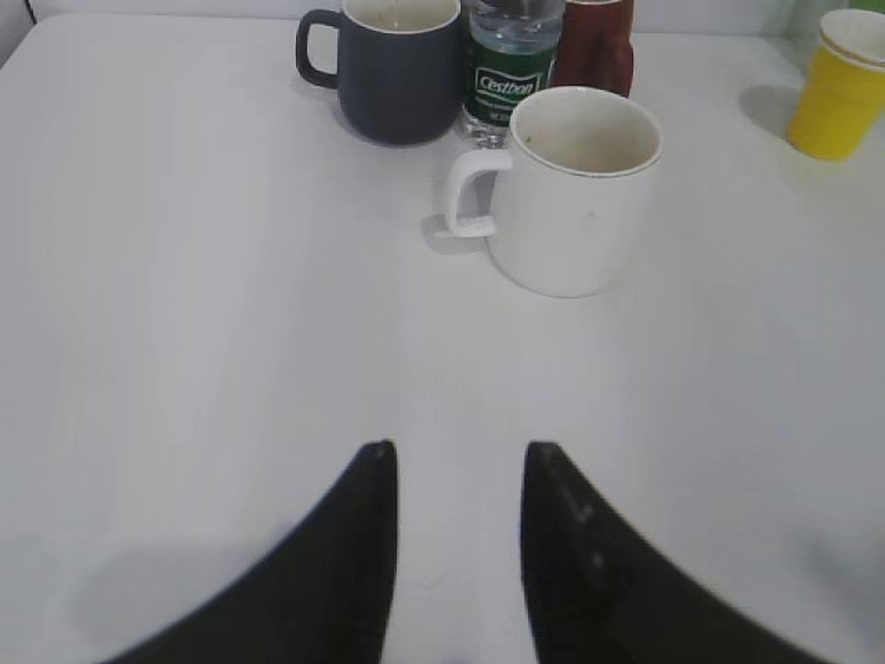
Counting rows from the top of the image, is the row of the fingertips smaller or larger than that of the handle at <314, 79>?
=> Larger.
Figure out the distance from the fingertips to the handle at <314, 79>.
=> 43 centimetres.
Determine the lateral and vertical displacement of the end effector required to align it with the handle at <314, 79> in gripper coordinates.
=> 10 centimetres to the left, then 5 centimetres up.
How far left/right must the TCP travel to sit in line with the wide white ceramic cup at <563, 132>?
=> 7 centimetres to the right.
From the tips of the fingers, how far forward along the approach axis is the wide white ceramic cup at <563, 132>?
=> 31 centimetres.
